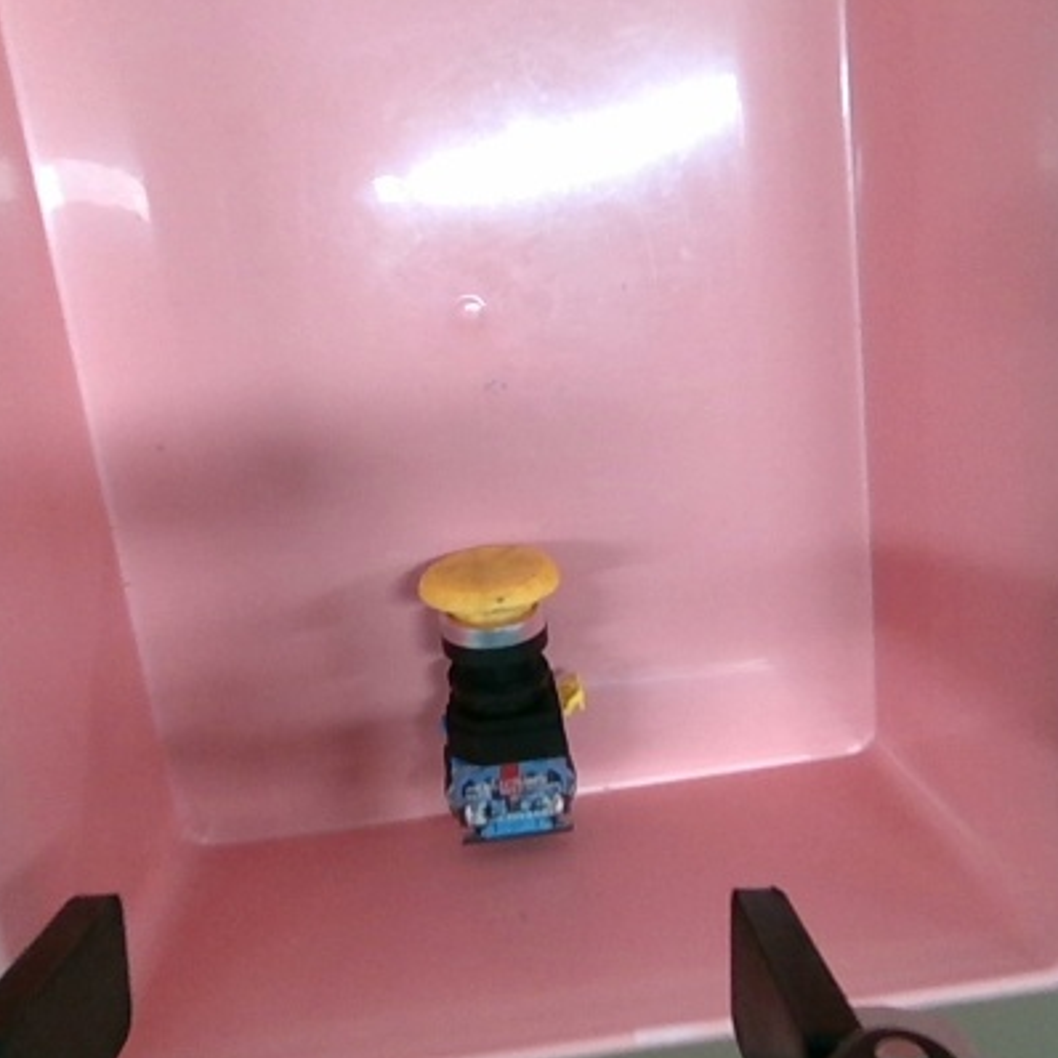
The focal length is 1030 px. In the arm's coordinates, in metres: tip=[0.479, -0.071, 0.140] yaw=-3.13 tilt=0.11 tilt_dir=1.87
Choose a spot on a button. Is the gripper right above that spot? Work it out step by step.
Button: at (498, 692)
Spot straight below the gripper: (438, 653)
Error right in the picture: about 0.016 m
Error up in the picture: about -0.008 m
Picture right, in the arm's axes = (cos(yaw), sin(yaw)) = (cos(-3.13), sin(-3.13)) = (-1.000, -0.012)
Picture up, in the arm's axes = (-sin(yaw), cos(yaw)) = (0.012, -1.000)
Move = error right * picture right + error up * picture up = 0.016 * (-1.000, -0.012) + (-0.008) * (0.012, -1.000) = (-0.016, 0.008) m
Target = tip + move = (0.479, -0.071) + (-0.016, 0.008) = (0.463, -0.063) m
Distance to move = sqrt((-0.016)^2 + 0.008^2) = 0.018 m
Lined up (within 0.02 m)? 0.018 < 0.02, so yes
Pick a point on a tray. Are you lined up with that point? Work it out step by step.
Tray: at (968, 293)
Spot straight below the gripper: (438, 653)
Error right in the picture: about 0.123 m
Error up in the picture: about 0.096 m
Picture right, in the arm's axes = (cos(yaw), sin(yaw)) = (cos(-3.13), sin(-3.13)) = (-1.000, -0.012)
Picture up, in the arm's axes = (-sin(yaw), cos(yaw)) = (0.012, -1.000)
Move = error right * picture right + error up * picture up = 0.123 * (-1.000, -0.012) + 0.096 * (0.012, -1.000) = (-0.122, -0.097) m
Target = tip + move = (0.479, -0.071) + (-0.122, -0.097) = (0.357, -0.168) m
Distance to move = sqrt((-0.122)^2 + (-0.097)^2) = 0.156 m
Lined up (within 0.02 m)? 0.156 >= 0.02, so no
